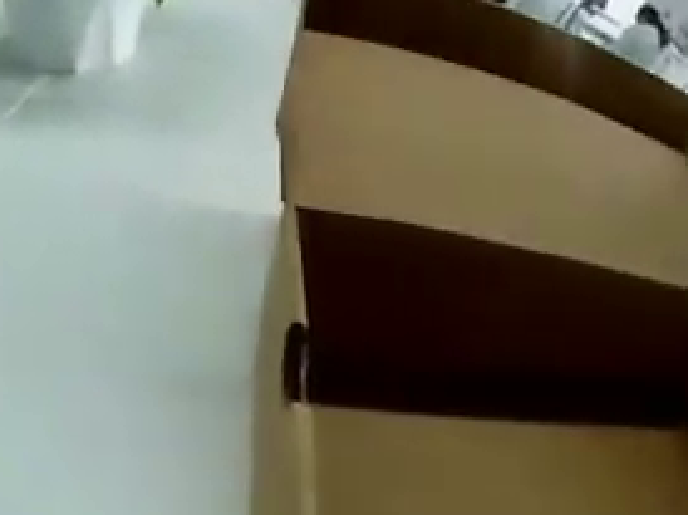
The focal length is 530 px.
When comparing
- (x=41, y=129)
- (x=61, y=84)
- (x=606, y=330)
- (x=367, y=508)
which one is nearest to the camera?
(x=367, y=508)

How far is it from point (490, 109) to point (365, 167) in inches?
4.21

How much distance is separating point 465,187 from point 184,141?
25.1cm

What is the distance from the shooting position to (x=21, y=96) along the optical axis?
407 millimetres

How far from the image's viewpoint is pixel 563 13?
8.281ft

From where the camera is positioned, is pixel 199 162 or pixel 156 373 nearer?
pixel 156 373

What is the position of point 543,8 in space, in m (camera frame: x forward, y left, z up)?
(2.453, -1.061, 1.335)

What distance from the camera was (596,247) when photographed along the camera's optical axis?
23.6 cm

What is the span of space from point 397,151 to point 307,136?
41 mm

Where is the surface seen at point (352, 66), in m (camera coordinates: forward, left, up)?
(0.277, -0.006, 0.104)

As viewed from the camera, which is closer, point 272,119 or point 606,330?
point 606,330

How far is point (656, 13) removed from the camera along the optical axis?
263.5 cm

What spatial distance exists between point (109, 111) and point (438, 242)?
33.5cm

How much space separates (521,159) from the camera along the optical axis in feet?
0.845

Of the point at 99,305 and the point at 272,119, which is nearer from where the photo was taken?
the point at 99,305

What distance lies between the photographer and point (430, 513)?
202mm

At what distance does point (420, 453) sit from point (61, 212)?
25.4 cm

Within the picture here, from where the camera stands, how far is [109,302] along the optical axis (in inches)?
10.06

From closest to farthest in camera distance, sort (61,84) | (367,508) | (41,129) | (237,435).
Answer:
(367,508), (237,435), (41,129), (61,84)

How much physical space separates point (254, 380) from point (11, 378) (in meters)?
0.117

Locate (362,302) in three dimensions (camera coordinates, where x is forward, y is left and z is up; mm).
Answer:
(221, -8, -19)

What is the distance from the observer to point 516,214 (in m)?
0.233

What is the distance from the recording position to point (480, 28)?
0.293 meters
